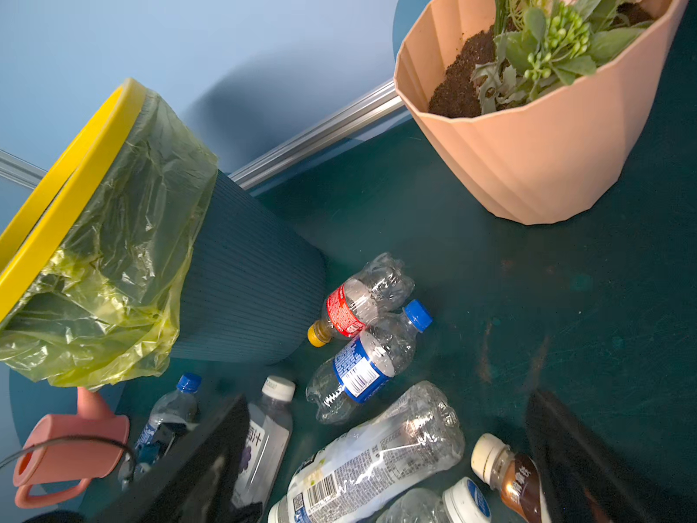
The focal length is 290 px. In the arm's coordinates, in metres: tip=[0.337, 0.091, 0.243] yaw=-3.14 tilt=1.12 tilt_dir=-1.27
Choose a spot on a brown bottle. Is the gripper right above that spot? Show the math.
Brown bottle: at (507, 469)
Spot straight below the gripper: (509, 427)
Offset right in the image ≈ -0.002 m
Offset up in the image ≈ -0.027 m
Image right, in the arm's axes = (cos(yaw), sin(yaw)) = (cos(-3.14), sin(-3.14)) = (-1.000, -0.002)
Image up, in the arm's axes = (-sin(yaw), cos(yaw)) = (0.002, -1.000)
Move = offset right * image right + offset up * image up = -0.002 * (-1.000, -0.002) + (-0.027) * (0.002, -1.000) = (0.002, 0.027) m
Target = tip + move = (0.337, 0.091) + (0.002, 0.027) = (0.339, 0.118) m
Distance to move = sqrt(0.002^2 + 0.027^2) = 0.027 m
Lined up (within 0.02 m)? 0.027 >= 0.02, so no
